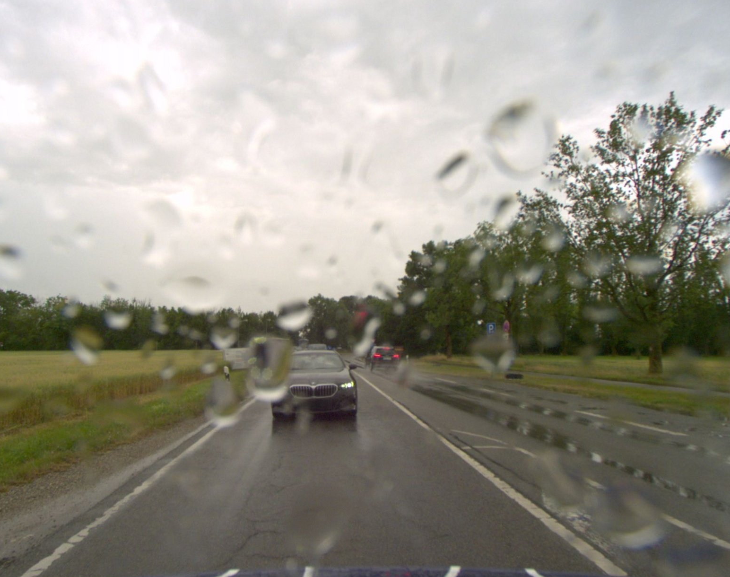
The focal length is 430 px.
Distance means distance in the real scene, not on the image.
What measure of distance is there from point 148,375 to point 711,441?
17936mm

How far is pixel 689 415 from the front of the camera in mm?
12659

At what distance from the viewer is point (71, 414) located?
10.9 metres

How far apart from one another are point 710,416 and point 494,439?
7.85 m

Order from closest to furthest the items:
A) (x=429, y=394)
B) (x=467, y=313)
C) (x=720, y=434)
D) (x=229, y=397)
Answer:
(x=720, y=434) → (x=229, y=397) → (x=429, y=394) → (x=467, y=313)

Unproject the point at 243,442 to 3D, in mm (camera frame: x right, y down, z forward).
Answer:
(-2166, 2710, 7078)

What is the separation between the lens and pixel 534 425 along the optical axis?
907cm

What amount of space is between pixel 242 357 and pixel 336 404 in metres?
27.5

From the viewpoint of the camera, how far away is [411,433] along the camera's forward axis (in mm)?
7855

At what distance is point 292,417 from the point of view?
8.31 m

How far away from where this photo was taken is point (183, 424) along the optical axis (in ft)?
28.3

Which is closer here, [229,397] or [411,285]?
[229,397]

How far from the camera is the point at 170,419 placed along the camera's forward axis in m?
8.73

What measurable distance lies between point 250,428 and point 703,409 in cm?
1237

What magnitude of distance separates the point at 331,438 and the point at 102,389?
9.98 m

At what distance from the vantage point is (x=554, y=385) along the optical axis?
20.2 m

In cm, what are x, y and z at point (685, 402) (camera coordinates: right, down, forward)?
(980, 365, 1439)

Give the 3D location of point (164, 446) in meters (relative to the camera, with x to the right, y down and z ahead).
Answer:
(-3.55, 2.75, 6.88)

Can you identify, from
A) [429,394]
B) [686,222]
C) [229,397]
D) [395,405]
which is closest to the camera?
[395,405]

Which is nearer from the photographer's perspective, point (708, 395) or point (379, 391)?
point (379, 391)

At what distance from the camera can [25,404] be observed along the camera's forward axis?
29.9ft

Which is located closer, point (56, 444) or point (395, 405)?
point (56, 444)

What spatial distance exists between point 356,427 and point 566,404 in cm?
785
